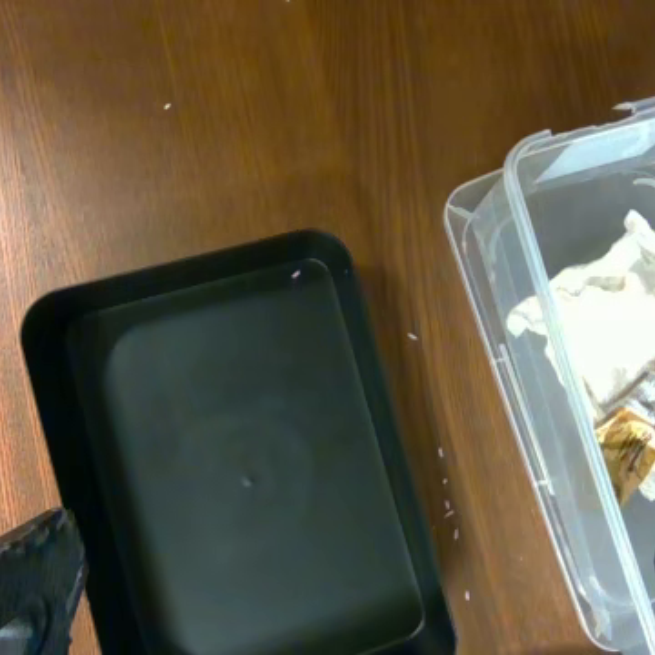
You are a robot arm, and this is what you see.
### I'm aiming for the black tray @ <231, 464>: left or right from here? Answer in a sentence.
To center on the black tray @ <231, 464>, the arm must translate left.

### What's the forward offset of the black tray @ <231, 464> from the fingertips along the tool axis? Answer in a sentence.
In the gripper's forward direction, the gap from the tips to the black tray @ <231, 464> measures 21.9 cm.

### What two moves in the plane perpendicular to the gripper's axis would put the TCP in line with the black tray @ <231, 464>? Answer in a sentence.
The in-plane displacement from the gripper axis to the black tray @ <231, 464> amounts to 9.0 cm to the left and 16.3 cm down.

